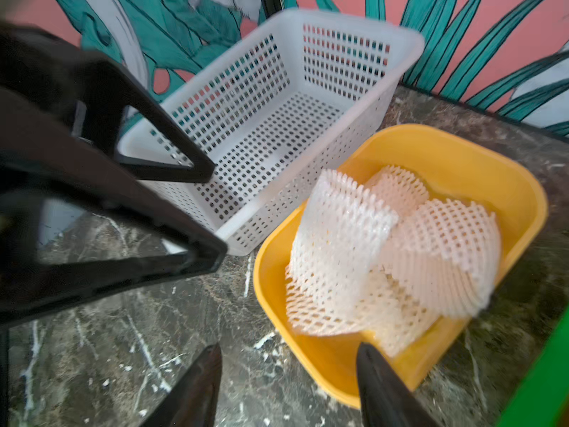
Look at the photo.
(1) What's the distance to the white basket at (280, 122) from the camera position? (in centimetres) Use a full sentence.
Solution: From the lens, the white basket at (280, 122) is about 42 centimeters away.
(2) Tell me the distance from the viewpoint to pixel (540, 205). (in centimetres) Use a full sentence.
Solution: The scene depth at pixel (540, 205) is 19 centimeters.
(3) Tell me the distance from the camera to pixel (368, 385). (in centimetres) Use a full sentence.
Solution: In this image, the depth of pixel (368, 385) is roughly 8 centimeters.
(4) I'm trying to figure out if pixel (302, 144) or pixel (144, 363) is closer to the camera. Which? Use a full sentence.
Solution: Checking pixel (302, 144) against pixel (144, 363), the one with less depth is pixel (144, 363).
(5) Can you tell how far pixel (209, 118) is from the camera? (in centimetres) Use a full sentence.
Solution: Looking through the camera, pixel (209, 118) is about 39 centimeters away.
